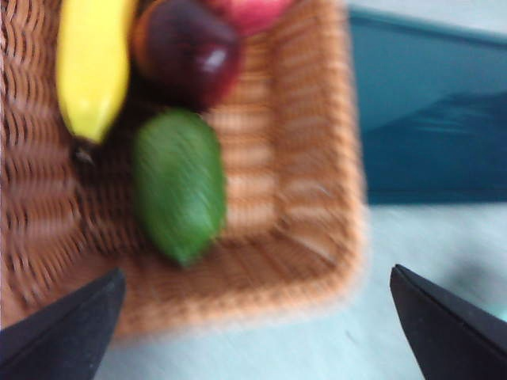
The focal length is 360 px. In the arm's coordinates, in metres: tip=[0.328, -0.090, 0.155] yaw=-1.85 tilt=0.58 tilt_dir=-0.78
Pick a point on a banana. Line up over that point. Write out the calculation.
Banana: at (92, 49)
Where the gripper would land: (211, 262)
Error right in the image ~ -0.070 m
Error up in the image ~ 0.116 m
Image right, in the arm's axes = (cos(yaw), sin(yaw)) = (cos(-1.85), sin(-1.85)) = (-0.276, -0.961)
Image up, in the arm's axes = (-sin(yaw), cos(yaw)) = (0.961, -0.276)
Move = error right * image right + error up * image up = -0.070 * (-0.276, -0.961) + 0.116 * (0.961, -0.276) = (0.131, 0.035) m
New position = tip + move = (0.328, -0.090) + (0.131, 0.035) = (0.459, -0.055) m
Distance to move = sqrt(0.131**2 + 0.035**2) = 0.136 m
Lined up before the move (within 0.02 m)? 0.136 >= 0.02, so no
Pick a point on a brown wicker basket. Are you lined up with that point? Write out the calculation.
Brown wicker basket: at (286, 252)
Where the gripper would land: (211, 262)
Error right in the image ~ 0.050 m
Error up in the image ~ 0.005 m
Image right, in the arm's axes = (cos(yaw), sin(yaw)) = (cos(-1.85), sin(-1.85)) = (-0.276, -0.961)
Image up, in the arm's axes = (-sin(yaw), cos(yaw)) = (0.961, -0.276)
Move = error right * image right + error up * image up = 0.050 * (-0.276, -0.961) + 0.005 * (0.961, -0.276) = (-0.009, -0.049) m
New position = tip + move = (0.328, -0.090) + (-0.009, -0.049) = (0.319, -0.139) m
Distance to move = sqrt((-0.009)**2 + (-0.049)**2) = 0.050 m
Lined up (within 0.02 m)? 0.050 >= 0.02, so no
